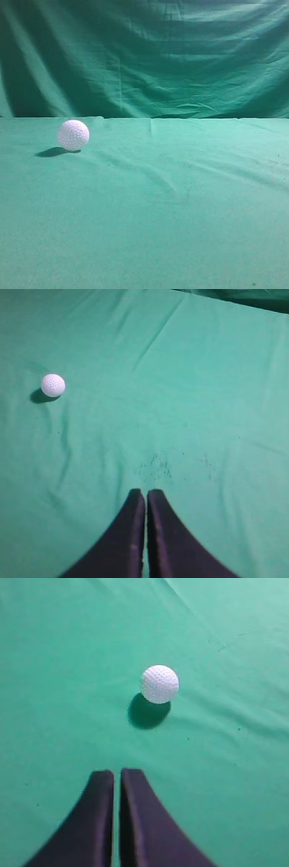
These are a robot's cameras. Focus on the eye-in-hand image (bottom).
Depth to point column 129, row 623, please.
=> 52 cm
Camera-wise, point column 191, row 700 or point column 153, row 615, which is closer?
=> Point column 191, row 700
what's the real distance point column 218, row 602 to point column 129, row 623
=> 12 cm
